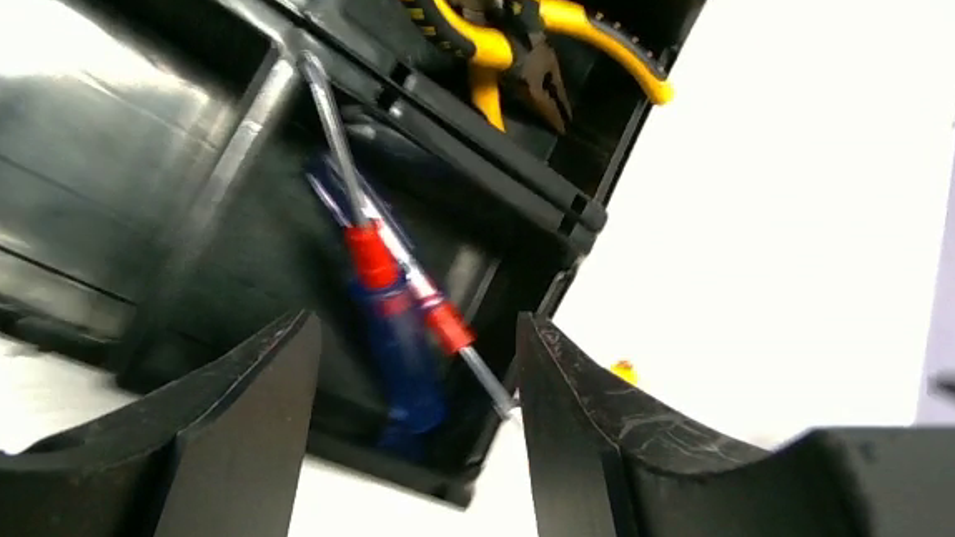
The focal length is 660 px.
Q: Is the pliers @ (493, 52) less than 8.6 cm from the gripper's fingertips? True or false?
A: False
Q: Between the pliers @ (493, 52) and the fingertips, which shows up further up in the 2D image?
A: The pliers @ (493, 52)
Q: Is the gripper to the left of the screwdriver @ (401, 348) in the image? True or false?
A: False
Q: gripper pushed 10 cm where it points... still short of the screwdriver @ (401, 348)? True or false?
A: False
